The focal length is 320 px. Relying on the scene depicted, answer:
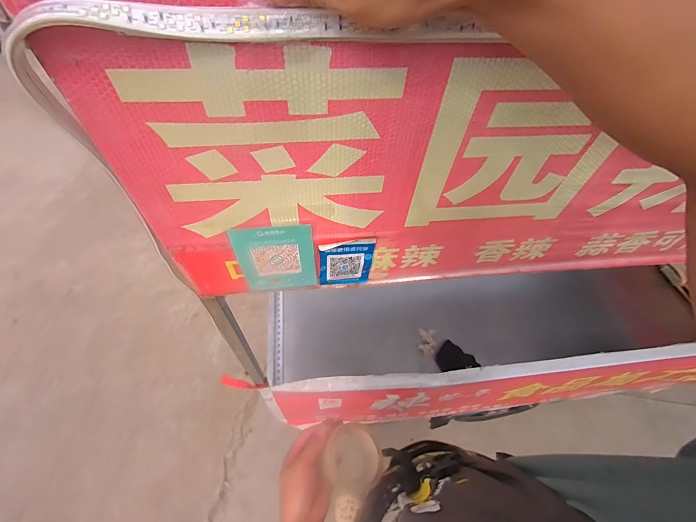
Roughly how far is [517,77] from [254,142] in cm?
23.9

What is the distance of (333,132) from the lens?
300mm

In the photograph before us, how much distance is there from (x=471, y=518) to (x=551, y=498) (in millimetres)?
73

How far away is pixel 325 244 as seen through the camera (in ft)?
1.415

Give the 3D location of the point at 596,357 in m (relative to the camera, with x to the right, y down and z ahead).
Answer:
(0.784, 0.302, 1.015)

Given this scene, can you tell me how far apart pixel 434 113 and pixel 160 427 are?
2.003m

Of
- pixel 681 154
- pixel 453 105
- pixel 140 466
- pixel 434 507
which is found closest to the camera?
pixel 681 154

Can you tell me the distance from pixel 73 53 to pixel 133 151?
8.1 centimetres

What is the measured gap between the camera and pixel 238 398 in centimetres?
179.0

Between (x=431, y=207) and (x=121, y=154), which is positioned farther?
(x=431, y=207)

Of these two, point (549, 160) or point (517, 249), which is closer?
point (549, 160)

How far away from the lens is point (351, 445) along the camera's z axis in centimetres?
49.2

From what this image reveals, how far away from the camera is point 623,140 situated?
0.753 ft

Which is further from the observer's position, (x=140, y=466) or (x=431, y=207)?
(x=140, y=466)

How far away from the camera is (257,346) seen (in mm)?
1979

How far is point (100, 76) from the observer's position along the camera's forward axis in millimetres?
241

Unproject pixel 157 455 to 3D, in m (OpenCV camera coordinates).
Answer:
(-0.956, 0.977, 1.615)

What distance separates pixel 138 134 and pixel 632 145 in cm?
38.9

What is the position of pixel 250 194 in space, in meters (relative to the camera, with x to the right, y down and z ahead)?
(-0.106, -0.072, 0.350)

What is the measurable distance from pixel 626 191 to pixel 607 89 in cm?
28.6

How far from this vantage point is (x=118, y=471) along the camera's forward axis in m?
1.566

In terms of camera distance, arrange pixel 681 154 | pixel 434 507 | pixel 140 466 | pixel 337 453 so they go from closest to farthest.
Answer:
pixel 681 154
pixel 434 507
pixel 337 453
pixel 140 466

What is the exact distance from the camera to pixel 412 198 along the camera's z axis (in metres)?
0.385
